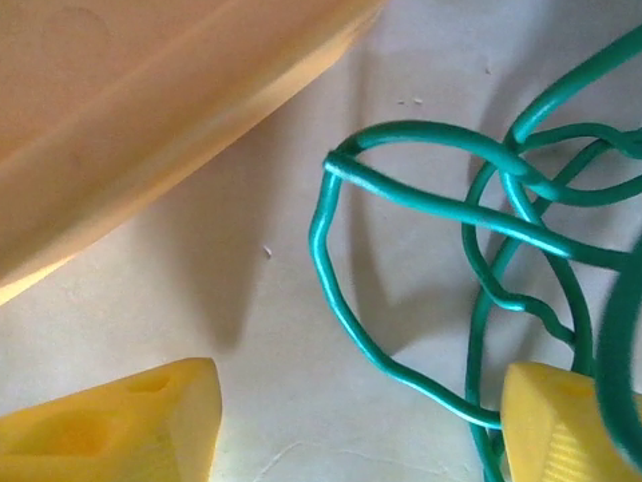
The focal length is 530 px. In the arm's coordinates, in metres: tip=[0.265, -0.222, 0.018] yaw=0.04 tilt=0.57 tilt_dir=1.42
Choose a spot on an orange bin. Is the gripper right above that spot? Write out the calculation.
Orange bin: pixel (131, 14)
Spot straight below the gripper: (356, 378)
Offset right in the image ~ -0.043 m
Offset up in the image ~ 0.068 m
Image right, in the arm's axes = (cos(yaw), sin(yaw)) = (cos(0.04), sin(0.04)) = (0.999, 0.040)
Image up, in the arm's axes = (-sin(yaw), cos(yaw)) = (-0.040, 0.999)
Move = offset right * image right + offset up * image up = -0.043 * (0.999, 0.040) + 0.068 * (-0.040, 0.999) = (-0.046, 0.066) m
Target = tip + move = (0.265, -0.222) + (-0.046, 0.066) = (0.219, -0.156) m
Length of the move = sqrt((-0.046)**2 + 0.066**2) = 0.080 m
Lined up (within 0.02 m)? 0.080 >= 0.02, so no
